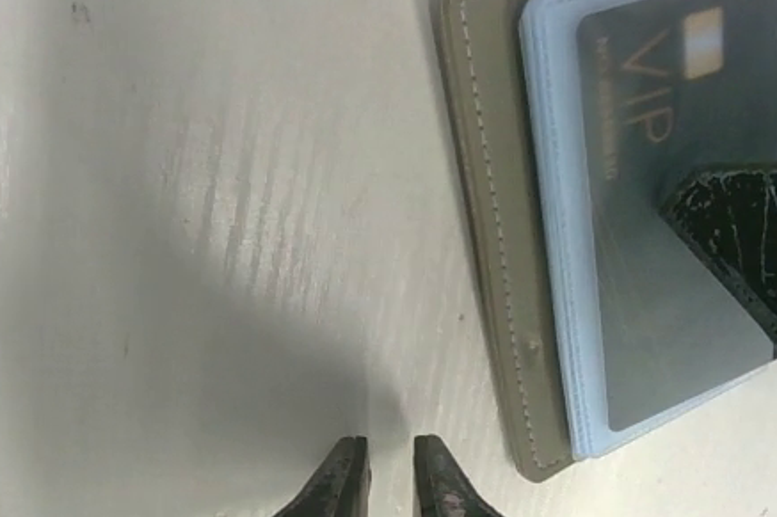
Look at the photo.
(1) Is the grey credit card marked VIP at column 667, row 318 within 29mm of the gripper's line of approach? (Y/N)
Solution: N
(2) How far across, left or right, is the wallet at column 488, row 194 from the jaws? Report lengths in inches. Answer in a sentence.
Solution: The left/right gap between the gripper fingers and the wallet at column 488, row 194 measures 0.7in to the right.
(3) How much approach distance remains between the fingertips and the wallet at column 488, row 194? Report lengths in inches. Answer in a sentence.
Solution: For the fingertips to be even with the wallet at column 488, row 194, the arm must advance 1.3in.
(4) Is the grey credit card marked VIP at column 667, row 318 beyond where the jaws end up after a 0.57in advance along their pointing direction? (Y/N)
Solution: Y
